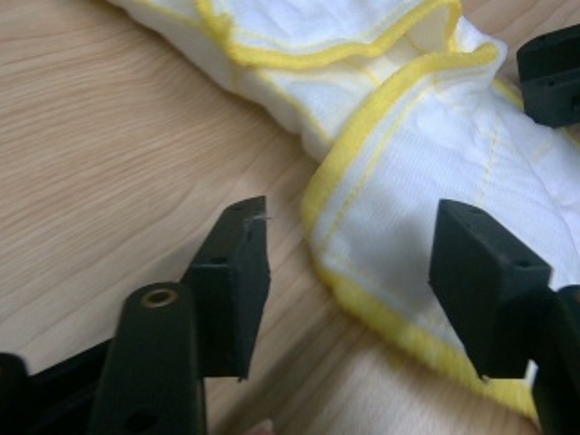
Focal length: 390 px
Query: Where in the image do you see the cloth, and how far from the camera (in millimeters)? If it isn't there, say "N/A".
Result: (394, 193), 115 millimeters
